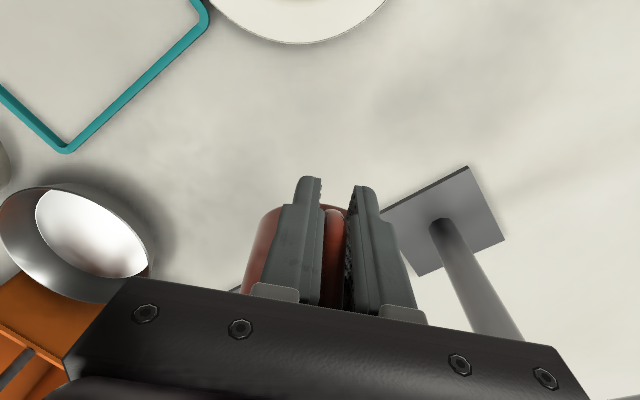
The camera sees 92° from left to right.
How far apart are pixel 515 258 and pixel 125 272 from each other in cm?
46.9

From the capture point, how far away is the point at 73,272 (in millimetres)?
384

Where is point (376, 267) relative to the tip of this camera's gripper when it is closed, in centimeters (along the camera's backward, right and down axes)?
(5.8, 1.1, 1.8)

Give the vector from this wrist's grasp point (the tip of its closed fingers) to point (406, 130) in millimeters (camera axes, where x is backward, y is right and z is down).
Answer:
(-130, 73, -67)

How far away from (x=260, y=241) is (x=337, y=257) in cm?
6.9

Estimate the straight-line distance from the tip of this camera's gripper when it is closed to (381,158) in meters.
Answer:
0.160

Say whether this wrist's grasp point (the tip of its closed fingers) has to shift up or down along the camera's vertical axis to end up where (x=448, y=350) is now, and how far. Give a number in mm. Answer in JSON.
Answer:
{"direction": "down", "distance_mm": 28}

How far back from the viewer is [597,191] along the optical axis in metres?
0.304

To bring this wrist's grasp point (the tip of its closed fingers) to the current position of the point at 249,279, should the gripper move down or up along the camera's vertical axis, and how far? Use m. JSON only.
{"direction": "down", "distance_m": 0.037}

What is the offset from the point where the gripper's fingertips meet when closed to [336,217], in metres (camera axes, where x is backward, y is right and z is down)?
(0.031, 0.000, 0.004)

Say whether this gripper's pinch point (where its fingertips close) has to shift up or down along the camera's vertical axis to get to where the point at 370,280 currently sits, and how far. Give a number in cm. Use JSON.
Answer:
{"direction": "down", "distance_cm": 2.1}

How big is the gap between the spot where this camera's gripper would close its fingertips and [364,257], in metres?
0.056

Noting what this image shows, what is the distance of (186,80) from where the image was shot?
0.271 m

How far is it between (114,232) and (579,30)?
486 millimetres

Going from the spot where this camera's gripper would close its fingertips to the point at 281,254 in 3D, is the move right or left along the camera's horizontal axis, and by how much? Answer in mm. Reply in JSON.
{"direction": "left", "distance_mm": 18}

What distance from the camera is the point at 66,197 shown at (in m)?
0.337

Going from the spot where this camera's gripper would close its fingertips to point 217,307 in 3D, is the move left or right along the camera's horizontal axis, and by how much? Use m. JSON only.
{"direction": "left", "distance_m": 0.027}

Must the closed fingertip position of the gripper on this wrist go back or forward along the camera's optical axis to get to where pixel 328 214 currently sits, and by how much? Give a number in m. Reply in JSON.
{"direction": "back", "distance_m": 0.028}

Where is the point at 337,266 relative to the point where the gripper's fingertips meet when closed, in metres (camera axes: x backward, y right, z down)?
(0.045, 0.000, 0.021)

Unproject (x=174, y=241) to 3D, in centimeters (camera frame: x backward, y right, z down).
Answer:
(-36.0, -17.0, 4.9)
